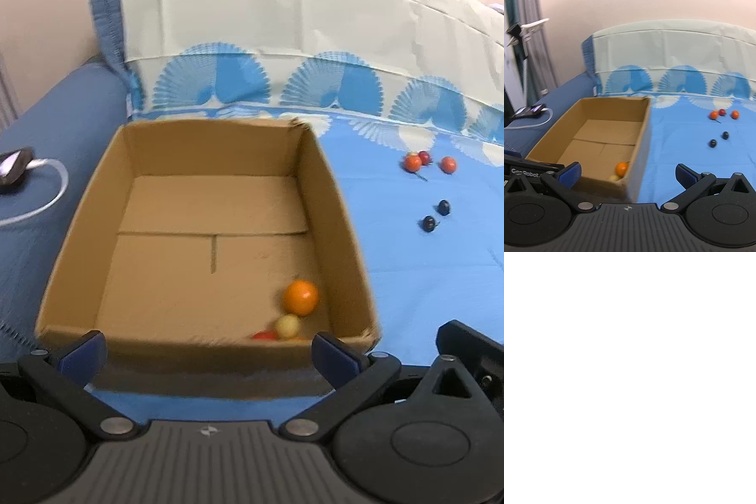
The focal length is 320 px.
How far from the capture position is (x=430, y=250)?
454 millimetres

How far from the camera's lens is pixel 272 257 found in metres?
0.401

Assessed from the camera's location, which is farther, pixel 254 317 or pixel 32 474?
pixel 254 317

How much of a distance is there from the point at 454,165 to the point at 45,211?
758 mm

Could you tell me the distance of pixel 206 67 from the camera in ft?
2.007

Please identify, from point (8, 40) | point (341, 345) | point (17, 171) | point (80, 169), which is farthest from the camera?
point (8, 40)

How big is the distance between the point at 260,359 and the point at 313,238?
22.2 cm

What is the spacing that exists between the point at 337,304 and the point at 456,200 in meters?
0.428

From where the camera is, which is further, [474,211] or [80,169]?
[474,211]

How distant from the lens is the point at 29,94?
0.745 metres

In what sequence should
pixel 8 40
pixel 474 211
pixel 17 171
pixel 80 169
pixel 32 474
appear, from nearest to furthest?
1. pixel 32 474
2. pixel 17 171
3. pixel 80 169
4. pixel 474 211
5. pixel 8 40

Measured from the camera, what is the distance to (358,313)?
0.264 metres

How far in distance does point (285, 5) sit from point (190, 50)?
24.1 centimetres

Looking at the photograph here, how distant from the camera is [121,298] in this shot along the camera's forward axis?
0.345 meters

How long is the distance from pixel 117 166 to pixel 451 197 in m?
0.617

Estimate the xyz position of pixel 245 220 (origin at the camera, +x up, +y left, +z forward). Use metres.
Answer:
(0.044, 0.009, 0.438)

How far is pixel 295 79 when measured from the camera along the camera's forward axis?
645 millimetres

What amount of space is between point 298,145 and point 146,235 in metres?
0.261

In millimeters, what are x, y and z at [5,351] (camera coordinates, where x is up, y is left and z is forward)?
(-91, 218, 208)

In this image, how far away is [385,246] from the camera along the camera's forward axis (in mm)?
456

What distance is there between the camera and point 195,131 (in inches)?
17.21

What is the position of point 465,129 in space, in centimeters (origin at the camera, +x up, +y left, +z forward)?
(35.9, -64.8, 72.6)

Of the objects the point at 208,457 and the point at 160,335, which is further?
the point at 160,335
